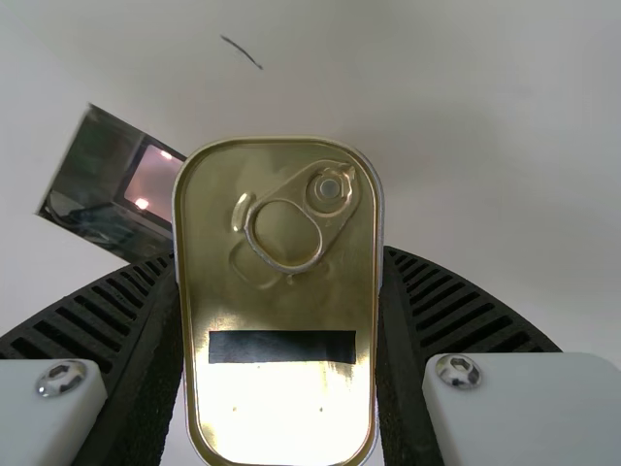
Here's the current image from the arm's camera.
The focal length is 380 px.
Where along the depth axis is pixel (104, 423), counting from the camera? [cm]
It's 6.1 cm away.
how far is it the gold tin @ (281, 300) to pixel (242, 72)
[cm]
Straight line: 12.3 cm.
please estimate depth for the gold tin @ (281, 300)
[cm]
Somewhere near 10.1 cm.
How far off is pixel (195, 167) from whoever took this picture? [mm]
98 mm from the camera.
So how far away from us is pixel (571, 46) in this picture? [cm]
The depth is 18.0 cm.
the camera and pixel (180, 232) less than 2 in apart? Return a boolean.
false
